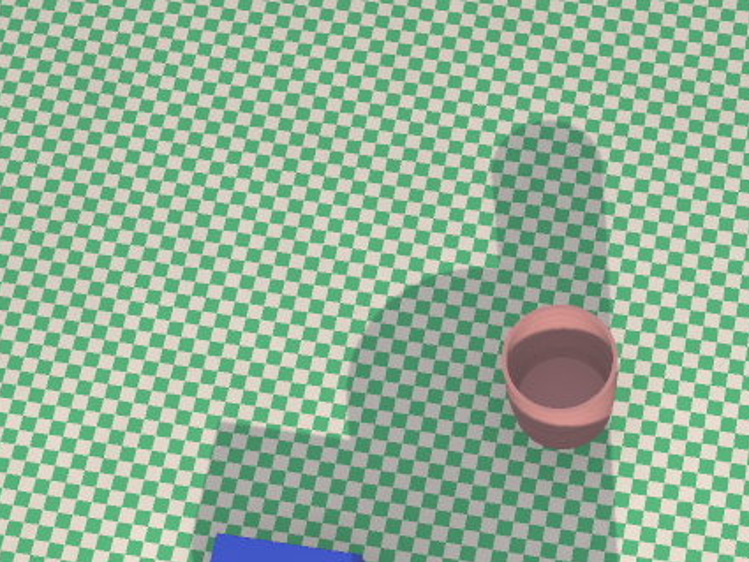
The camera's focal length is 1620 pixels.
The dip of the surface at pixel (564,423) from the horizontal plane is 89 deg.
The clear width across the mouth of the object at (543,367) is 6 centimeters.
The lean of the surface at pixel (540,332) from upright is 1 deg.
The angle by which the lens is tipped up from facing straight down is 25 deg.
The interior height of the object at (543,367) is 7 centimeters.
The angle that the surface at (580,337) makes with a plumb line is 2 deg.
